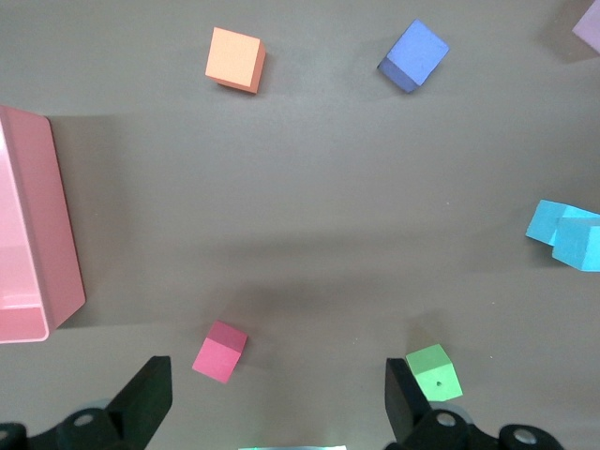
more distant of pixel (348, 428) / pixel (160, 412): Pixel (348, 428)
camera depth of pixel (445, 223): 56.5 centimeters
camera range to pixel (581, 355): 61.0 centimeters
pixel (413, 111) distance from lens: 53.1 centimeters
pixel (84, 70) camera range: 52.5 centimeters
